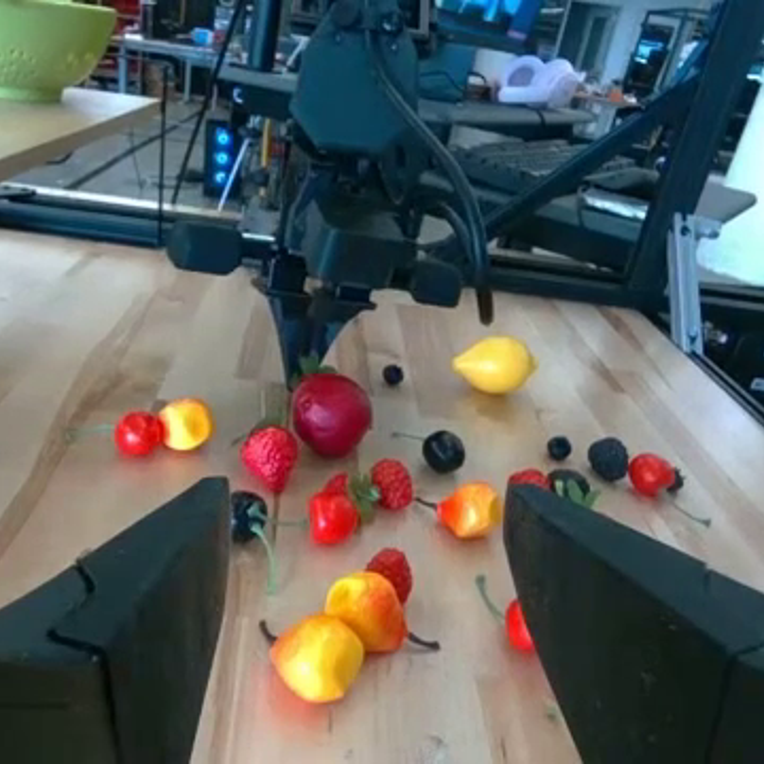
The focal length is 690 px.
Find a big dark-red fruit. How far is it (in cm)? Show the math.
Pixel: (330, 410)
Edge pixels: (332, 372), (332, 459)
Size in the image = 459 - 372 = 87 px
Actual size ~ 5.4 cm
Distance = focal length * actual size / size in the image = 690 * 5.4 / 87 = 42.8 cm
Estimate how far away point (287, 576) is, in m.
0.34
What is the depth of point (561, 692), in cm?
8.8
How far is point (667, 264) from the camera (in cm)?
73.8
